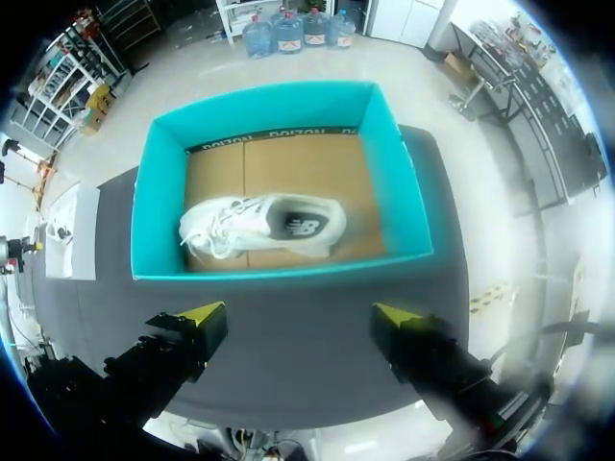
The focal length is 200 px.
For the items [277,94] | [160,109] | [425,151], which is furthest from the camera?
[160,109]

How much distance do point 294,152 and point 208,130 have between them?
0.185 m

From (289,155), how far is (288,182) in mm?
63

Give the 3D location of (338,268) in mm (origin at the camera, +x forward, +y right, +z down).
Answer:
(211, 39, 38)

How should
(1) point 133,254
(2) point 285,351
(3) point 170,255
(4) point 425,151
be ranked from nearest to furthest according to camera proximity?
(1) point 133,254
(3) point 170,255
(2) point 285,351
(4) point 425,151

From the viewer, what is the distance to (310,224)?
31.2cm

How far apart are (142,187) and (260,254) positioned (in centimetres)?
24.1

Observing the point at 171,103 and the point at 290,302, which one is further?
the point at 171,103

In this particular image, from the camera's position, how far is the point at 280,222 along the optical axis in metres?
0.280

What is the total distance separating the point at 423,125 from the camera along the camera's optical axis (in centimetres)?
44.7

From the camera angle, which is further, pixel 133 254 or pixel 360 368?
pixel 360 368

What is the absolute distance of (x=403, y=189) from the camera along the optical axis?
26.2 centimetres

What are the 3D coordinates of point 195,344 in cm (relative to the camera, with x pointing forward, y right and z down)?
(6.7, -4.4, 4.6)

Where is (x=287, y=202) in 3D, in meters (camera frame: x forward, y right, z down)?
(0.275, -0.019, -0.042)

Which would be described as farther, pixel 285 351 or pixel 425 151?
pixel 425 151

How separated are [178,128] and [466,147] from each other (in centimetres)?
78.3

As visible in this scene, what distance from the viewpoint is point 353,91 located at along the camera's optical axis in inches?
10.90

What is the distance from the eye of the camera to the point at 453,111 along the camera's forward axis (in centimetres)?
47.6

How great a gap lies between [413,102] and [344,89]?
15.09 inches

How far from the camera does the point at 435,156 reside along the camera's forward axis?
398 millimetres

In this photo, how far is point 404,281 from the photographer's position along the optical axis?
355mm

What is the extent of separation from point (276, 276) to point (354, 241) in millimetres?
199

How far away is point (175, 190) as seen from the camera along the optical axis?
1.127ft
